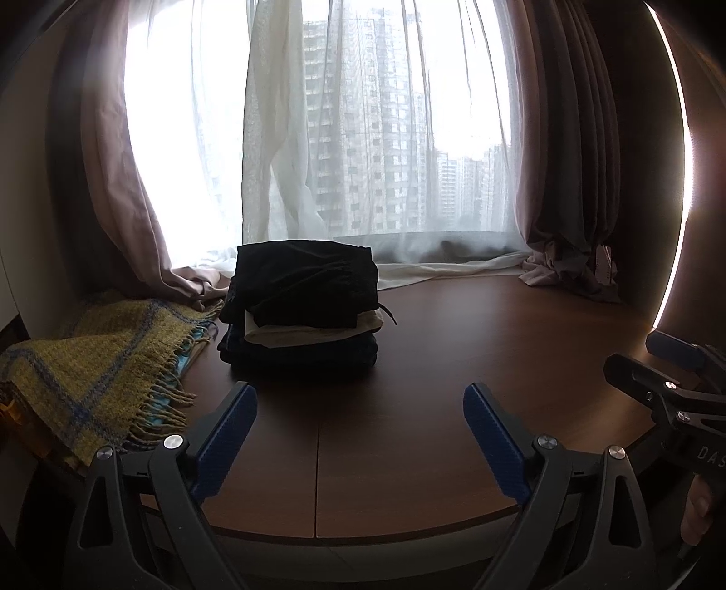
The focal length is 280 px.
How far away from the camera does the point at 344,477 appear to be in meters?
0.30

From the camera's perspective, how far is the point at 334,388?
17.25 inches

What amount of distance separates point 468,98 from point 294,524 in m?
0.95

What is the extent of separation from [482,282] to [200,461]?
78.3 cm

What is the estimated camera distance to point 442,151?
2.176 ft

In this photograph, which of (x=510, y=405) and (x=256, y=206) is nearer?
(x=510, y=405)

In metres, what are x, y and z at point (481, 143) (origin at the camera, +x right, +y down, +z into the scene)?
(0.342, -0.469, 0.648)

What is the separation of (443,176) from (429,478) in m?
0.73

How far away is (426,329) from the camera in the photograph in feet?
1.84

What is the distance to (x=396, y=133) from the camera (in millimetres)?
625

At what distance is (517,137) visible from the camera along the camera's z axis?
60.6 cm

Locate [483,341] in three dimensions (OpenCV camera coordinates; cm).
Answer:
(23.9, 6.6, 51.6)

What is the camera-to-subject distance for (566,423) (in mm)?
326

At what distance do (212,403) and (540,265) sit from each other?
0.93m

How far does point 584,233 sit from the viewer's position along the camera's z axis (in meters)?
0.55

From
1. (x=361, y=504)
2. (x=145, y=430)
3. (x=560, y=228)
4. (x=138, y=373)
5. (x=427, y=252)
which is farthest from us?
(x=427, y=252)

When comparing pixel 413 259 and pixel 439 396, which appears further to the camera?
pixel 413 259

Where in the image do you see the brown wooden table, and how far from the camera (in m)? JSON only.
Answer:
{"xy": [476, 345], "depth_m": 0.509}
